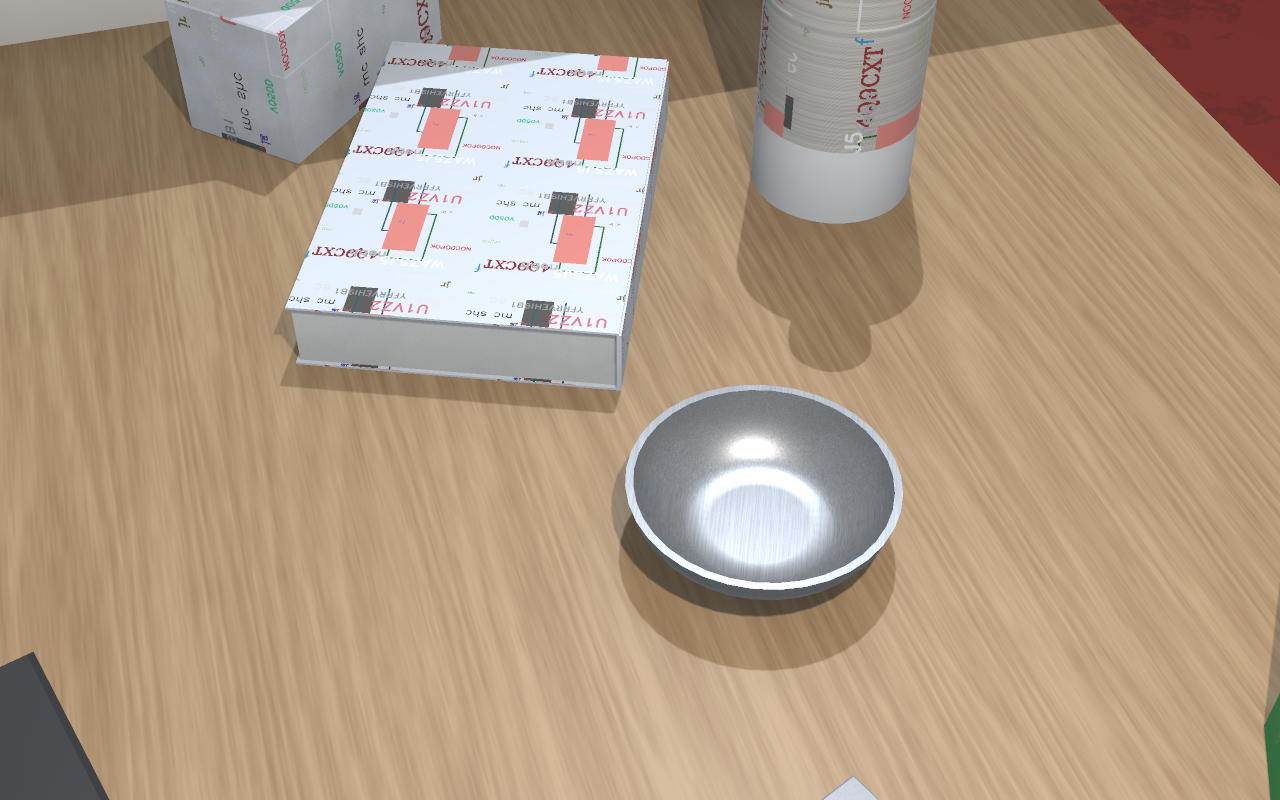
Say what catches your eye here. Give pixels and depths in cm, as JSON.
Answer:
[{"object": "book", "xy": [488, 218], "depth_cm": 70.2}]

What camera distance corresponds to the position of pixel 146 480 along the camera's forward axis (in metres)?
0.63

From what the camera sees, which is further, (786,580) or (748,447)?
(748,447)

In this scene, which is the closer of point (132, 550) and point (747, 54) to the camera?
point (132, 550)

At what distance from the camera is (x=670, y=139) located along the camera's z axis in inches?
31.48

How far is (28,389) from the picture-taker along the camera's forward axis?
670 mm

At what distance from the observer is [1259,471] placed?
25.28 inches

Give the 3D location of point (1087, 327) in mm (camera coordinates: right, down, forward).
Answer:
(195, -32, 702)

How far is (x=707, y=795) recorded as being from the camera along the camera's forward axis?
53.5 centimetres

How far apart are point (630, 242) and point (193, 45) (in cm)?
24.1

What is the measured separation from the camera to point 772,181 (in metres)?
0.75

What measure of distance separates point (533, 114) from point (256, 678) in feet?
1.03

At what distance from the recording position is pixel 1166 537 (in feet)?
2.02

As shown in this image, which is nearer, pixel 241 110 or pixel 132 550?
pixel 132 550

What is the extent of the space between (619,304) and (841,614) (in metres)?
0.16

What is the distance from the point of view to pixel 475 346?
66.6 cm

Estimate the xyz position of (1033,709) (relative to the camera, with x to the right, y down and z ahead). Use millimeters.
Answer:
(137, 108, 560)

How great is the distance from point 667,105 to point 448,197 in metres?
0.15
